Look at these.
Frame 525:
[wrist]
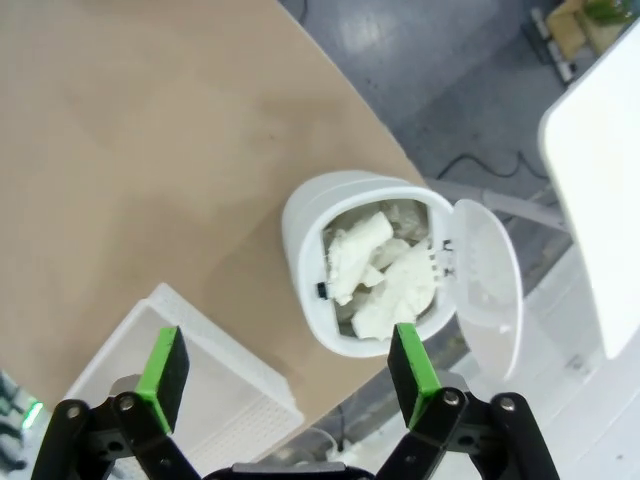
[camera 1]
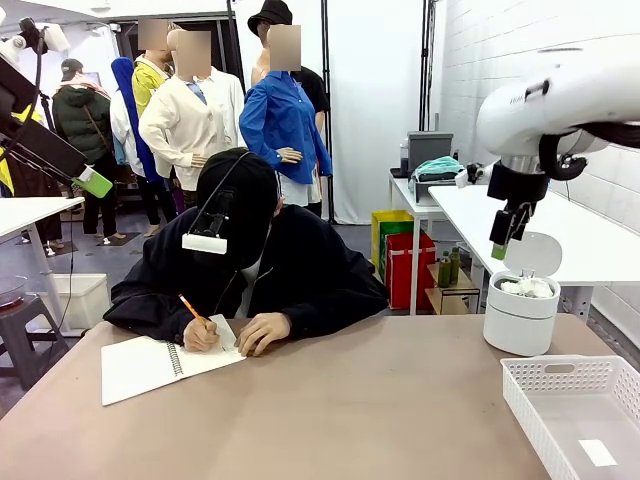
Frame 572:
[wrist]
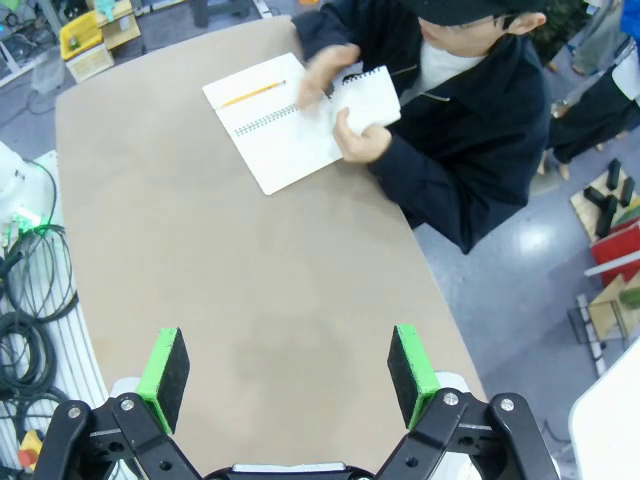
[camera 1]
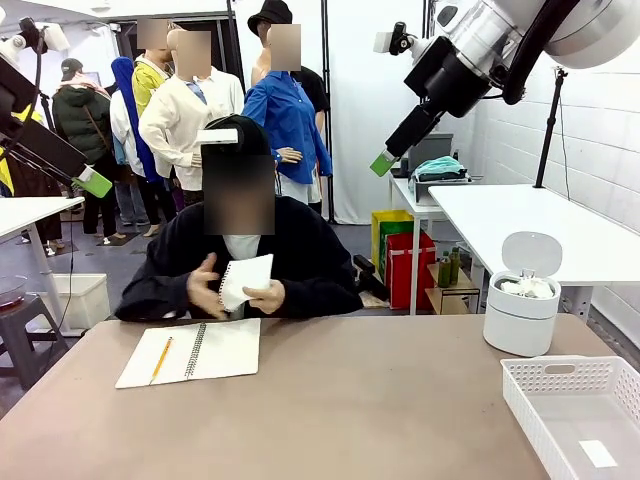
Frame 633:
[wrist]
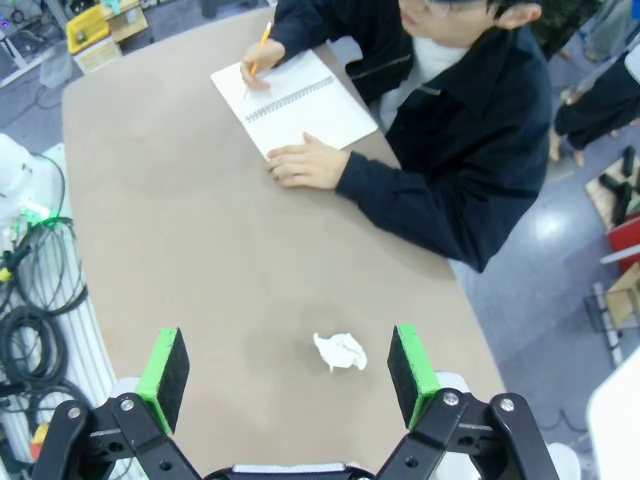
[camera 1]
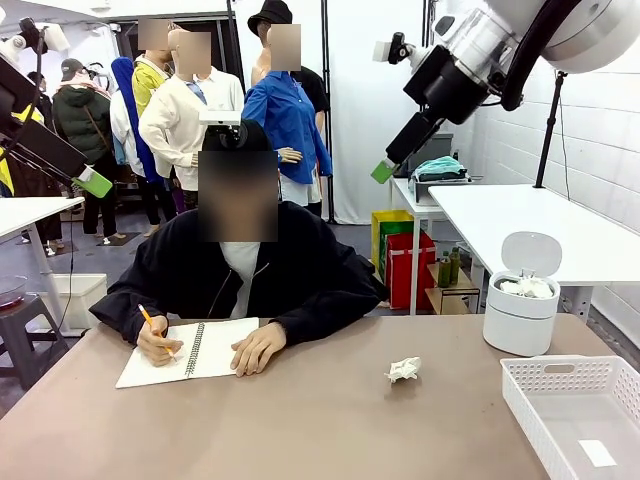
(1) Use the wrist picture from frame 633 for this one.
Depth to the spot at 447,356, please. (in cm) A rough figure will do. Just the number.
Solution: 56
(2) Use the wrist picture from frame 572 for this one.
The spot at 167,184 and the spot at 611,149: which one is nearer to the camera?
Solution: spot at 167,184
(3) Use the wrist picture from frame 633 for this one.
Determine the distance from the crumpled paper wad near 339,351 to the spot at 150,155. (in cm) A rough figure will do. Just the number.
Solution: 48
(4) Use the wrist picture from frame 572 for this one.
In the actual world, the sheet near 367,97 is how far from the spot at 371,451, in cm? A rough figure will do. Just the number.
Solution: 57
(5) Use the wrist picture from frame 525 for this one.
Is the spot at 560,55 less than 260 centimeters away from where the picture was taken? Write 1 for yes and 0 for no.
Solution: 1
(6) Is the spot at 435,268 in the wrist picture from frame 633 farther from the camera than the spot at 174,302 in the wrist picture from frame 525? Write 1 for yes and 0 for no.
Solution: 1
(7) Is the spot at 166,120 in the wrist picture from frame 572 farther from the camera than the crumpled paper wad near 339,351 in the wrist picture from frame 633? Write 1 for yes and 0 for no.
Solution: 1
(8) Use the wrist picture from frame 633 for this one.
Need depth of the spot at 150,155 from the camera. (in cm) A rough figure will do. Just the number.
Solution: 61
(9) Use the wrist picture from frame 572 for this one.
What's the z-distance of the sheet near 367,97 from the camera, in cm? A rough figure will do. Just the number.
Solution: 55
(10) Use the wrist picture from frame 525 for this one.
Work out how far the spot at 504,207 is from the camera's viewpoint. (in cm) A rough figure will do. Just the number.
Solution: 84
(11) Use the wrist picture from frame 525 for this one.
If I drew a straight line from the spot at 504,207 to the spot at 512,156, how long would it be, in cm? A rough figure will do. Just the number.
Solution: 73
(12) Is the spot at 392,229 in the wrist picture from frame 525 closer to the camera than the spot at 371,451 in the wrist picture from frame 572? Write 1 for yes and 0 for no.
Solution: 1
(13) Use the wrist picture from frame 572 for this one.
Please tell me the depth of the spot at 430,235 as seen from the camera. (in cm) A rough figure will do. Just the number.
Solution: 163
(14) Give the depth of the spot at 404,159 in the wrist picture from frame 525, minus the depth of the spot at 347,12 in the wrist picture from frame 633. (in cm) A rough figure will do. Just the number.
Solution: -24
